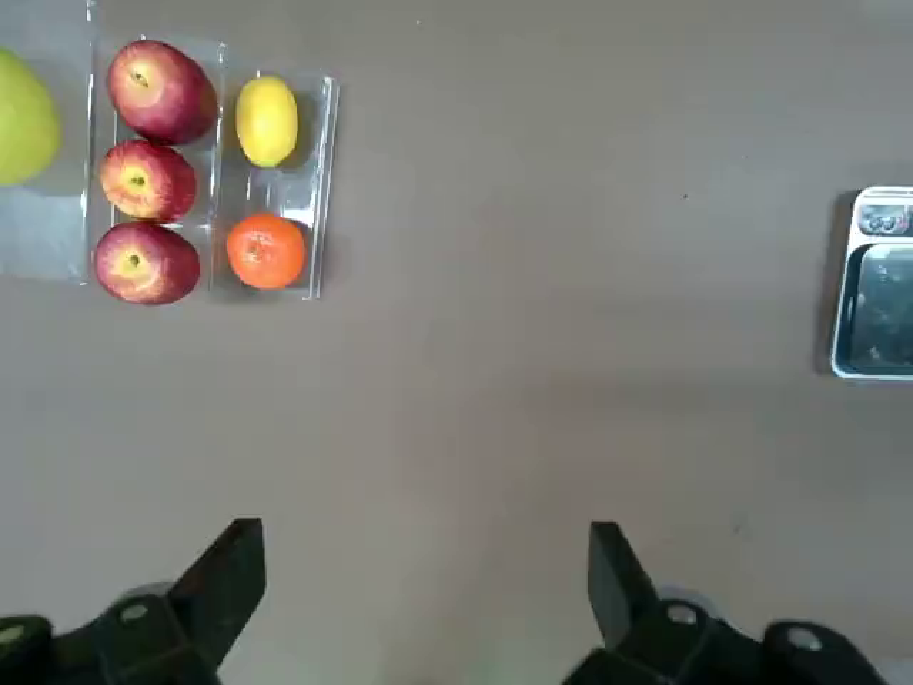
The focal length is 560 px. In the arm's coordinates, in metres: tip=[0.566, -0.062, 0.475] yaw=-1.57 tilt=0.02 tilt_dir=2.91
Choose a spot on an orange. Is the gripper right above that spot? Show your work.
Orange: pixel (267, 253)
Going straight down, the gripper lands at: (461, 331)
Offset right in the image ≈ -0.184 m
Offset up in the image ≈ 0.088 m
Image right, in the arm's axes = (cos(yaw), sin(yaw)) = (cos(-1.57), sin(-1.57)) = (0.001, -1.000)
Image up, in the arm's axes = (-sin(yaw), cos(yaw)) = (1.000, 0.001)
Move = offset right * image right + offset up * image up = -0.184 * (0.001, -1.000) + 0.088 * (1.000, 0.001) = (0.088, 0.184) m
Goal = tip + move = (0.566, -0.062) + (0.088, 0.184) = (0.654, 0.122) m
Distance to move = sqrt(0.088^2 + 0.184^2) = 0.204 m
Lined up (within 0.02 m)? 0.204 >= 0.02, so no
